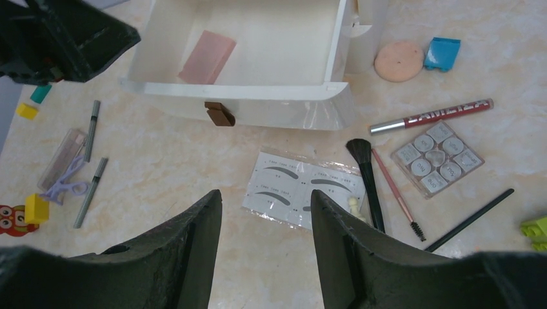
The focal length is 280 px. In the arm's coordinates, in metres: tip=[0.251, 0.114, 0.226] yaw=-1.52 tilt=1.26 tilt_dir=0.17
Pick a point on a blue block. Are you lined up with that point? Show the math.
Blue block: pixel (441, 55)
Where the gripper would land if it went straight down: (333, 232)
Error right in the picture: about 0.150 m
Error up in the picture: about 0.197 m
Picture right, in the arm's axes = (cos(yaw), sin(yaw)) = (cos(-1.52), sin(-1.52)) = (0.051, -0.999)
Picture up, in the arm's axes = (-sin(yaw), cos(yaw)) = (0.999, 0.051)
Move = error right * picture right + error up * picture up = 0.150 * (0.051, -0.999) + 0.197 * (0.999, 0.051) = (0.204, -0.140) m
New position = tip + move = (0.251, 0.114) + (0.204, -0.140) = (0.455, -0.026) m
Length of the move = sqrt(0.204^2 + (-0.140)^2) = 0.247 m
Lined up (within 0.02 m)? 0.247 >= 0.02, so no
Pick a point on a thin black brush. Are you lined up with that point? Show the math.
Thin black brush: pixel (359, 147)
Where the gripper would land if it went straight down: (333, 232)
Error right in the picture: about 0.043 m
Error up in the picture: about 0.098 m
Picture right, in the arm's axes = (cos(yaw), sin(yaw)) = (cos(-1.52), sin(-1.52)) = (0.051, -0.999)
Picture up, in the arm's axes = (-sin(yaw), cos(yaw)) = (0.999, 0.051)
Move = error right * picture right + error up * picture up = 0.043 * (0.051, -0.999) + 0.098 * (0.999, 0.051) = (0.100, -0.038) m
New position = tip + move = (0.251, 0.114) + (0.100, -0.038) = (0.351, 0.076) m
Length of the move = sqrt(0.100^2 + (-0.038)^2) = 0.107 m
Lined up (within 0.02 m)? 0.107 >= 0.02, so no
